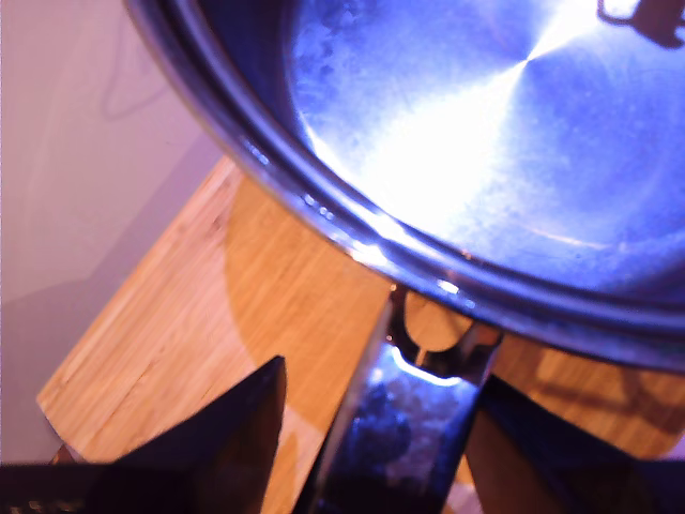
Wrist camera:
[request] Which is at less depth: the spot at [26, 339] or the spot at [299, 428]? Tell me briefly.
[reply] Pretty sure it's the spot at [299, 428].
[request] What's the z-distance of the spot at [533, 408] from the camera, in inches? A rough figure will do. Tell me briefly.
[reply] Somewhere near 4 in.
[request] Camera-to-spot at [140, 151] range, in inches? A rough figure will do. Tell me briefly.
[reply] The depth is 13 in.
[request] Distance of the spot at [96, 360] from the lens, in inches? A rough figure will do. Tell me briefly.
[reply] Roughly 10 in.
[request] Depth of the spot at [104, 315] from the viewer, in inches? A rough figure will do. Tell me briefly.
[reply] Close to 11 in.
